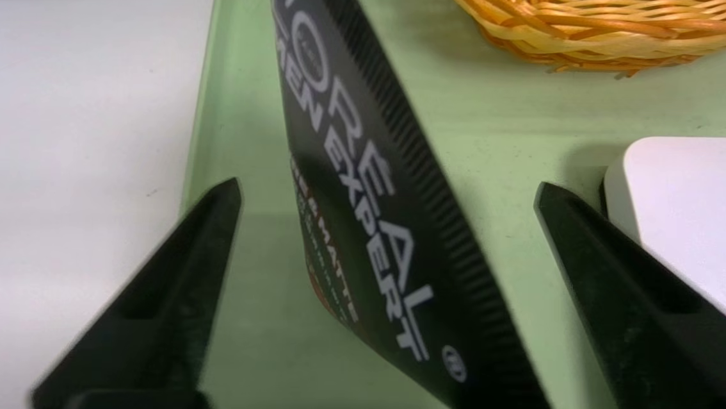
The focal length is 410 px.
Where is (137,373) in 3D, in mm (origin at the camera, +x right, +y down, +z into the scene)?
(-35, 26, 63)

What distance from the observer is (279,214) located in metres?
0.17

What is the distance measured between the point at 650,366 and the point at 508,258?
0.276ft

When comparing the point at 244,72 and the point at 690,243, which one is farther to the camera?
the point at 244,72

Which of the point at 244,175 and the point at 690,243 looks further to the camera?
the point at 244,175

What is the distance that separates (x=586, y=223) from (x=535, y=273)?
0.203 feet

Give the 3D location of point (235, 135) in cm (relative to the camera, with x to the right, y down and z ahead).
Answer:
(-5.6, -3.0, 18.0)

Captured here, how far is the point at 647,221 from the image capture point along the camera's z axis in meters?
0.14

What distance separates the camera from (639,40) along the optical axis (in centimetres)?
13.9

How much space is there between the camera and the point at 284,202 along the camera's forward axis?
17.0cm

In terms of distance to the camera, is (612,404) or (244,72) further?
(244,72)

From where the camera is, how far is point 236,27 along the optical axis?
19.6 centimetres

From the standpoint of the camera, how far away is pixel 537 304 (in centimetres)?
15.6

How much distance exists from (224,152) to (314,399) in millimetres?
106

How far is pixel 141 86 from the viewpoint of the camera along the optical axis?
19.0 centimetres

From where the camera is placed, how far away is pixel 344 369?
15.1cm

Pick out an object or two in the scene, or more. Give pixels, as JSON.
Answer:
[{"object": "glossy dark packet", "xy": [371, 215]}]

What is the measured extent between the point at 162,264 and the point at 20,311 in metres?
0.13
